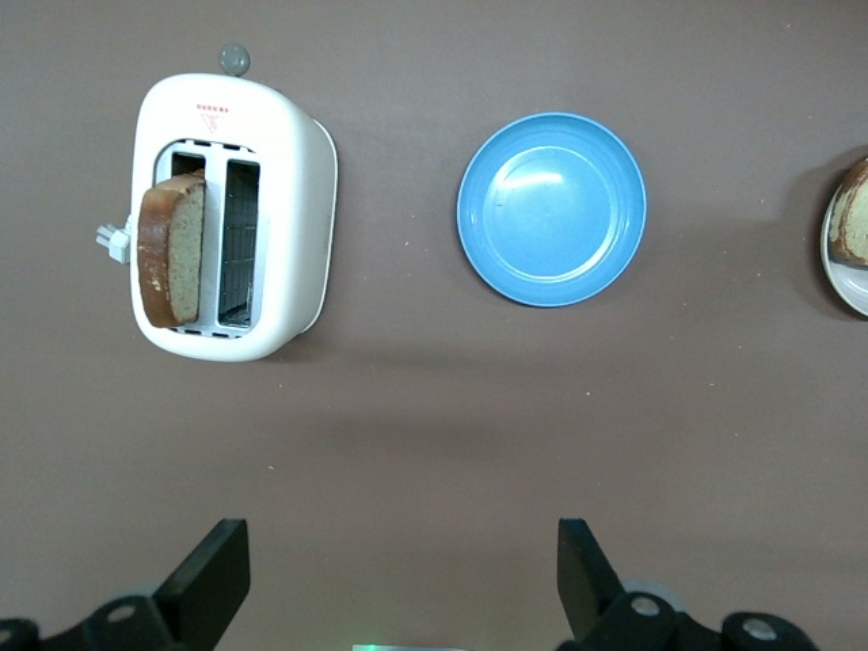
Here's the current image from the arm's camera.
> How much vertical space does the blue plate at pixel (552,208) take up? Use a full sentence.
In this pose, the height of the blue plate at pixel (552,208) is 2.2 cm.
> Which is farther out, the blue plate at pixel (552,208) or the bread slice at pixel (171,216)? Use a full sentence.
Of the blue plate at pixel (552,208) and the bread slice at pixel (171,216), the one farther from the camera is the blue plate.
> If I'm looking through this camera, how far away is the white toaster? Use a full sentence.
In this image, the depth of the white toaster is roughly 39.6 cm.
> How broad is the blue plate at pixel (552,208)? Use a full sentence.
From the image, the width of the blue plate at pixel (552,208) is estimated at 19.8 cm.
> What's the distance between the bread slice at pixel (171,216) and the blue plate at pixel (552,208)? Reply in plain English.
Straight-line distance, the bread slice at pixel (171,216) to the blue plate at pixel (552,208): 37.3 cm.
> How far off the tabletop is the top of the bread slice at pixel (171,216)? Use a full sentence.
Measured up from the tabletop, the highest point of the bread slice at pixel (171,216) is at 22.8 cm.
